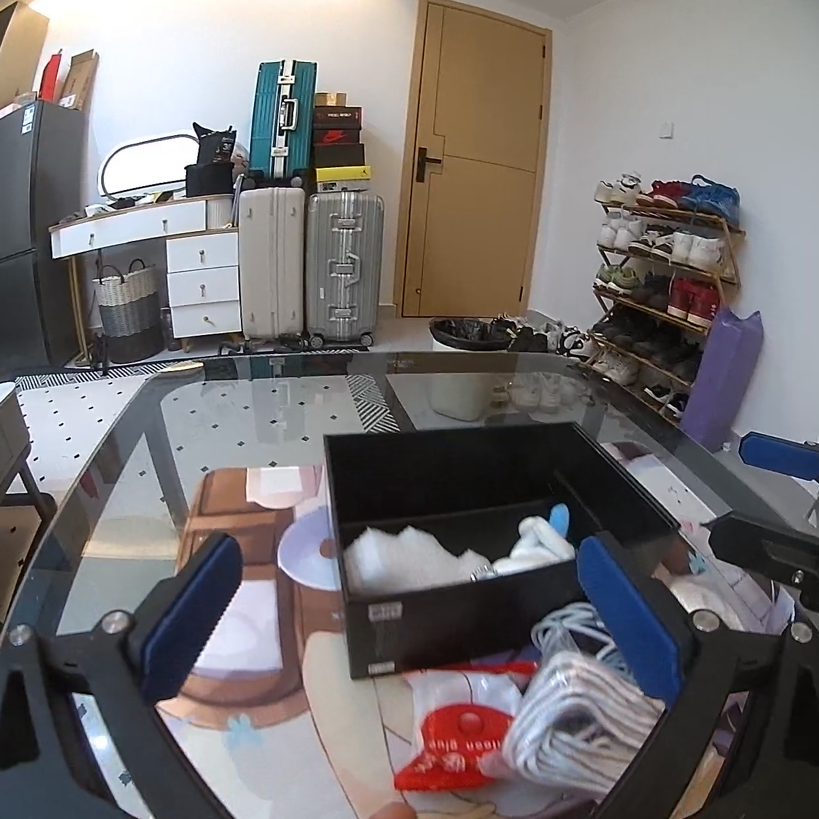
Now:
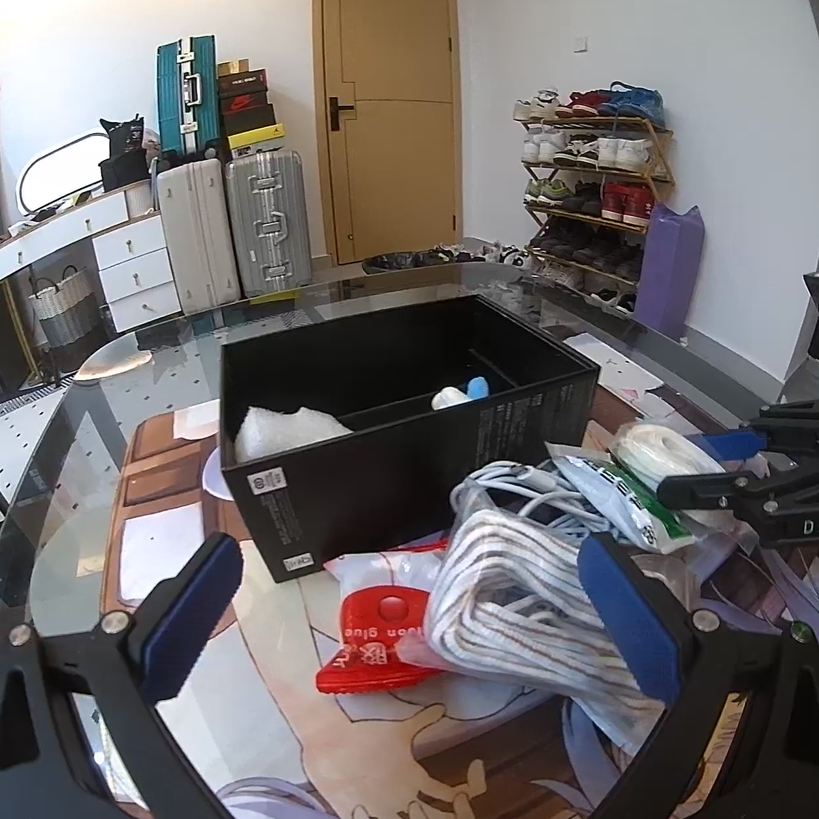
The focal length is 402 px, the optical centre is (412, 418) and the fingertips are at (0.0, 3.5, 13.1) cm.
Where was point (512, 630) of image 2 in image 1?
[579, 755]
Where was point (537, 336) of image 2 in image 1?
[626, 481]
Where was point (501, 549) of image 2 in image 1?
[581, 691]
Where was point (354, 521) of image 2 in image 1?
[442, 641]
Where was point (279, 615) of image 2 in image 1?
[353, 710]
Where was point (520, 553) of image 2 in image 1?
[595, 694]
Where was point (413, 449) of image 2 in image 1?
[510, 590]
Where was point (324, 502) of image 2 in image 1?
[422, 626]
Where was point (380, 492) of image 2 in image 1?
[474, 622]
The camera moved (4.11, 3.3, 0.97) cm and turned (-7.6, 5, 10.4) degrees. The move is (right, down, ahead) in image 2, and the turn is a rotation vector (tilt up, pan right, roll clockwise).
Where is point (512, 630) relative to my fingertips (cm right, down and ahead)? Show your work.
Match in image 1: (579, 755)
Lens distortion: too large to triangulate
Depth ≈ 10.8 cm
Right of the camera ≈ 3.1 cm
Down from the camera ≈ 6.5 cm
From the fingertips = (right, down, depth) - fingertips = (3.1, 6.5, 10.8) - (0.0, 3.5, 13.1) = (3.1, 3.0, -2.3) cm
Would the fingertips close on that exact spot? no
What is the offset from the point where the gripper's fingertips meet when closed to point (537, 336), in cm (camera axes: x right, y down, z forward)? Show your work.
Match in image 1: (626, 481)
Lens distortion: too large to triangulate
Depth ≈ 21.9 cm
Right of the camera ≈ 7.2 cm
Down from the camera ≈ -4.7 cm
From the fingertips = (right, down, depth) - fingertips = (7.2, -4.7, 21.9) - (0.0, 3.5, 13.1) = (7.2, -8.2, 8.8) cm
Would the fingertips close on that exact spot? no
